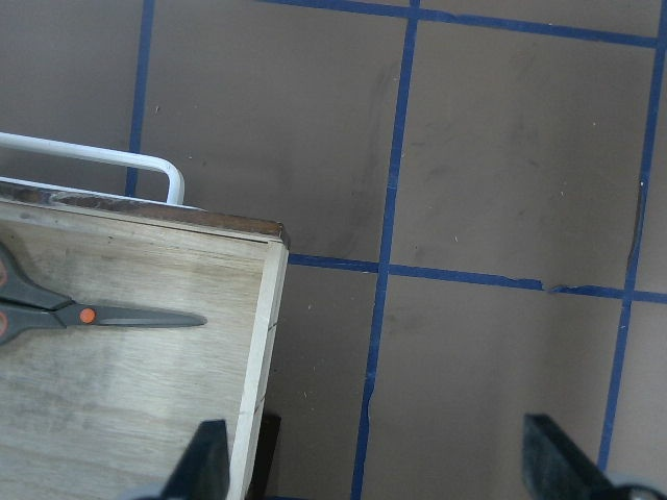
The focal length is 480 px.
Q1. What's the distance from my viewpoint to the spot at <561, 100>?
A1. 0.452 m

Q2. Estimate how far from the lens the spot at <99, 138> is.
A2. 0.448 m

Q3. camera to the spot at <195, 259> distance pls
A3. 0.350 m

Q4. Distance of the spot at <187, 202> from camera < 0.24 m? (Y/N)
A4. N

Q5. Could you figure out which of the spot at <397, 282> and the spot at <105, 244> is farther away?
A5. the spot at <397, 282>

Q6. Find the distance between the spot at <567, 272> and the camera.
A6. 0.462 m

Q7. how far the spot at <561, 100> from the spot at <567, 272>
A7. 0.162 m

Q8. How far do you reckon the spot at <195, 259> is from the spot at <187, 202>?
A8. 0.121 m

